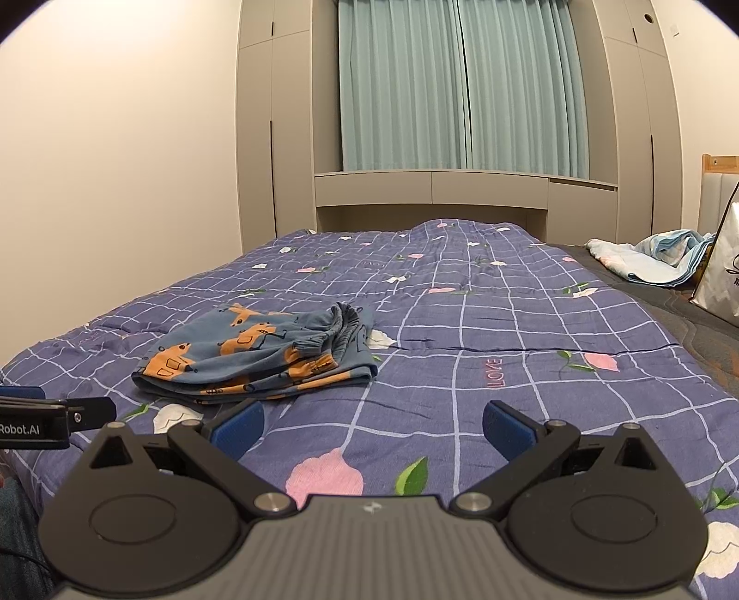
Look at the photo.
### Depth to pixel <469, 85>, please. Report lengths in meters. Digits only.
1.90

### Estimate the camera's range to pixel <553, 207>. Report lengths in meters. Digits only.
1.69

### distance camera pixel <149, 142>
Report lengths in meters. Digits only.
1.25

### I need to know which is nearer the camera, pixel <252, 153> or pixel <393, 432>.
pixel <393, 432>

